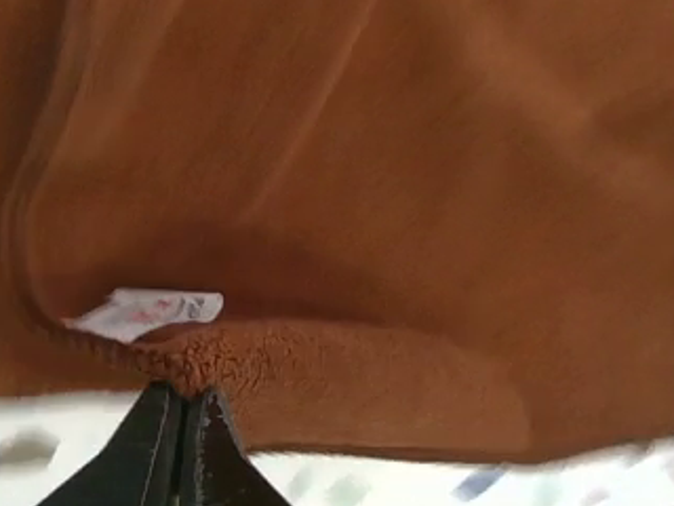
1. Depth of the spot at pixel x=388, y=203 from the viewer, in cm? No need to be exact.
24 centimetres
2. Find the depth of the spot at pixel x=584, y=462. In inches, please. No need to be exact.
13 inches
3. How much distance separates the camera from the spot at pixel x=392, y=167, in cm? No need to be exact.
23 centimetres
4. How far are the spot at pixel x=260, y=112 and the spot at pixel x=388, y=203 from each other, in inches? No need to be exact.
2 inches
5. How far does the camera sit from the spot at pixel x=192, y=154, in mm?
202 millimetres
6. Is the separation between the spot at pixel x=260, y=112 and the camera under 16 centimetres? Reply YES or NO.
NO
